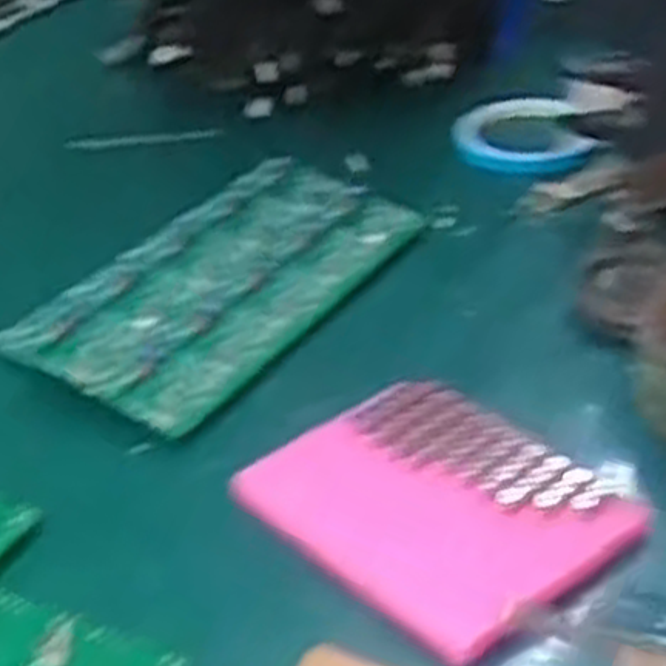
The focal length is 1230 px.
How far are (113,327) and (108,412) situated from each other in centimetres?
5.2

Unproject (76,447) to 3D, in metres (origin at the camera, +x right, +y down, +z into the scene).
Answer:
(-0.117, 0.053, 0.566)

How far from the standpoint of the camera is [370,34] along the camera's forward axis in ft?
2.609

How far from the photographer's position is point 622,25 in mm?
658

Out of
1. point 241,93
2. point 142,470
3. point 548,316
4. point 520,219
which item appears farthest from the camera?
point 241,93

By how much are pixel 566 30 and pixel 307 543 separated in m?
0.350

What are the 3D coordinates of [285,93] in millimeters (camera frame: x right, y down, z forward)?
(-30, -154, 808)

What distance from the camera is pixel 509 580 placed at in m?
0.476

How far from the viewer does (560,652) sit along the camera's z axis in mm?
453

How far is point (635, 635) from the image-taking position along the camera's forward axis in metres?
0.460

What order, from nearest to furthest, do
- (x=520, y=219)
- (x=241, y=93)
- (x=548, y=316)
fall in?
1. (x=548, y=316)
2. (x=520, y=219)
3. (x=241, y=93)

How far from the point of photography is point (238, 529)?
0.520 m

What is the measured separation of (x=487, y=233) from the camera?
0.684 m

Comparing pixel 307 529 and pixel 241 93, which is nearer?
pixel 307 529

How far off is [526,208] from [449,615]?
0.317 metres

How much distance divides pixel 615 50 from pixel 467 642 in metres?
0.379

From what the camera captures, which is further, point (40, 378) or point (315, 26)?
point (315, 26)

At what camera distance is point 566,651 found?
0.453 m

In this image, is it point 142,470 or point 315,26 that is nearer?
point 142,470

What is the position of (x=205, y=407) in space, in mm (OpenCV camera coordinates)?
(-60, 35, 579)

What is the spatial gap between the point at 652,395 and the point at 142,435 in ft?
0.761

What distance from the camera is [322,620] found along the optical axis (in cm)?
47.9

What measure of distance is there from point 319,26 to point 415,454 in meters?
0.348
